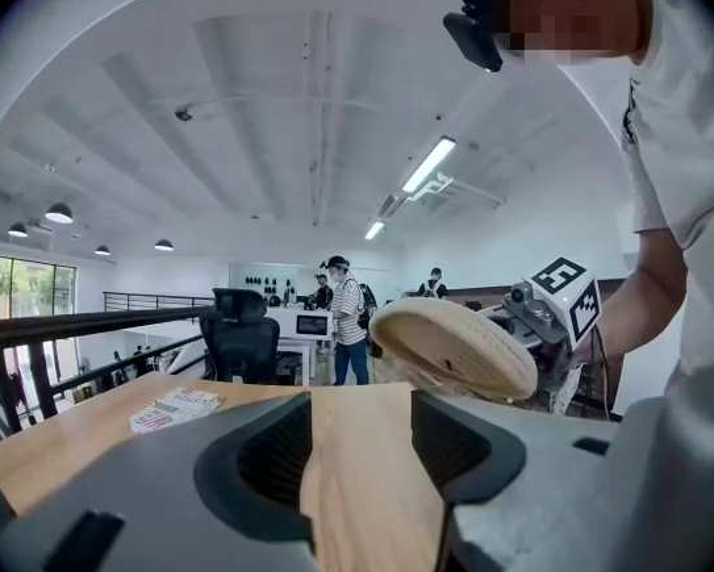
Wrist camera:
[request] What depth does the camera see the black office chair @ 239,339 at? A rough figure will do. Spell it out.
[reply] One hundred one centimetres.
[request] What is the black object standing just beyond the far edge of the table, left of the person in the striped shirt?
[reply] It is a black office chair with a headrest.
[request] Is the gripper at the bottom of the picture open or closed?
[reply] It is open.
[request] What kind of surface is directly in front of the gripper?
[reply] It is a light brown wooden tabletop.
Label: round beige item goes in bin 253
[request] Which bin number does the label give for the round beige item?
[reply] The label gives bin 253.
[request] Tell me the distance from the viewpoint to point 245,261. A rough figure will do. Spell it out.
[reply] Five hundred twenty-six centimetres.
